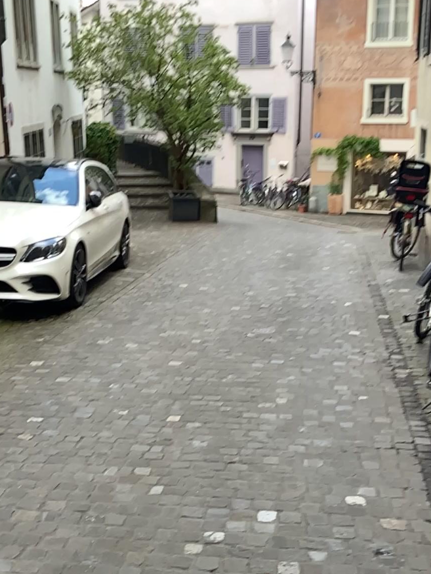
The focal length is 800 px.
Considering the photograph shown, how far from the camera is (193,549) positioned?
308 centimetres

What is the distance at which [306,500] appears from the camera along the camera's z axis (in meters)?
3.52

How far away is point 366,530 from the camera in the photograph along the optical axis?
3.23 meters

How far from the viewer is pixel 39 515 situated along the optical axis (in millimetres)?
3335

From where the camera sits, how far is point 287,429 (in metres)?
4.42
